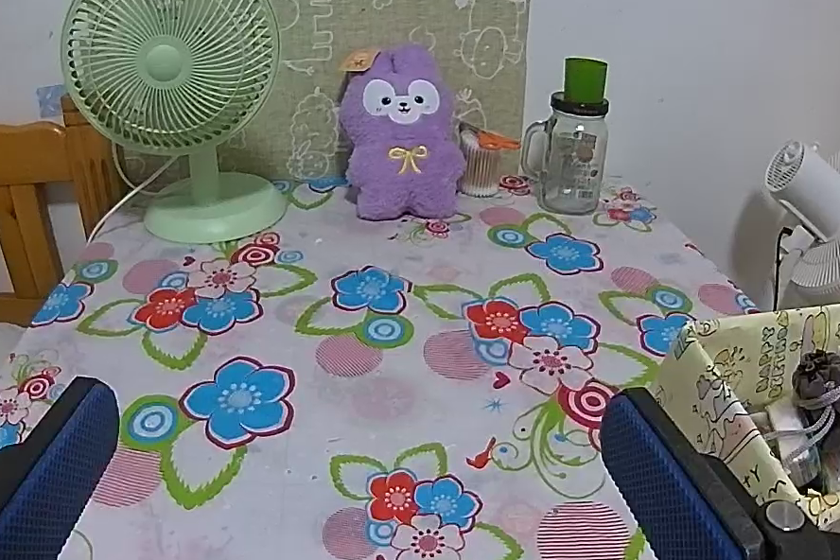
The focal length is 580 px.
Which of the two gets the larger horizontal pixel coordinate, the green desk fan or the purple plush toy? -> the purple plush toy
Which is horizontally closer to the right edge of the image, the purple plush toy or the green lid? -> the green lid
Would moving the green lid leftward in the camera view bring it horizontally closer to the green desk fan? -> yes
